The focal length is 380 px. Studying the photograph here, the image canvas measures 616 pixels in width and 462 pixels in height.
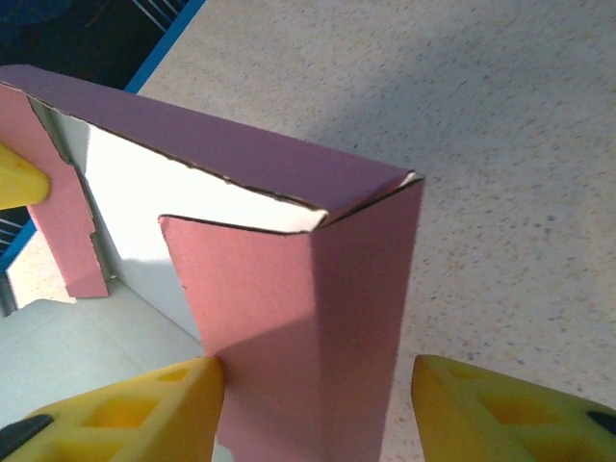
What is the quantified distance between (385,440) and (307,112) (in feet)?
1.012

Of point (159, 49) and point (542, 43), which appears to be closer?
point (542, 43)

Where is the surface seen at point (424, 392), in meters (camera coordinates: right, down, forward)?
(0.026, 0.035, 0.083)

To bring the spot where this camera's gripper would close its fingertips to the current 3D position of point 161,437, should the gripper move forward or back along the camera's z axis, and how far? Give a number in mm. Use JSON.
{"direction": "back", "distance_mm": 32}

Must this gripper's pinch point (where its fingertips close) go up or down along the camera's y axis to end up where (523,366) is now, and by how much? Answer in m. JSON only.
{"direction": "down", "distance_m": 0.045}

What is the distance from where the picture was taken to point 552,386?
0.216 metres

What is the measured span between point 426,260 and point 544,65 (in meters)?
0.177

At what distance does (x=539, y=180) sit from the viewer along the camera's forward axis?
0.260m

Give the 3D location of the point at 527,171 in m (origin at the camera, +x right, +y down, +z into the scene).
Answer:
(0.155, -0.045, 0.265)

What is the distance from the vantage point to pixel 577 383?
211 millimetres

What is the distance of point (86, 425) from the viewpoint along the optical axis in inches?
2.46

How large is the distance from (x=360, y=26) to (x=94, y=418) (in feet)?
1.426

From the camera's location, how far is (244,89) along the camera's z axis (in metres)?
0.464

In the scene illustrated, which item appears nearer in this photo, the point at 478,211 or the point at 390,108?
the point at 478,211

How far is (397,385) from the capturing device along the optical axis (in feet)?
0.846

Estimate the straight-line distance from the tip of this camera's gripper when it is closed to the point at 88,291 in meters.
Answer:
0.181

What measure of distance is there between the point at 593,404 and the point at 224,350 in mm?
77

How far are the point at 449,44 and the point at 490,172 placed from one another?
0.139 metres

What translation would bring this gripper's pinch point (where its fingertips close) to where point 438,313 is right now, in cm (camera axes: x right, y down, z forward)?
(8.8, 2.0, 16.8)

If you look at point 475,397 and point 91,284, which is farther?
point 91,284

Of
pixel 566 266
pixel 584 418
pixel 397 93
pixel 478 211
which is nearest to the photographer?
pixel 584 418

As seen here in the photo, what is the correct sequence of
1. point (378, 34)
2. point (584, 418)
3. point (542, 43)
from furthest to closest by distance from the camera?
point (378, 34) > point (542, 43) > point (584, 418)

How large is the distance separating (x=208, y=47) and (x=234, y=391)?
1.841ft

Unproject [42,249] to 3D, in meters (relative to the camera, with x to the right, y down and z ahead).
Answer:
(-0.410, 0.023, 0.573)

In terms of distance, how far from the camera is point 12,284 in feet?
1.904

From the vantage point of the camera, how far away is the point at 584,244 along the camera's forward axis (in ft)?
0.764

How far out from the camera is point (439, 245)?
278mm
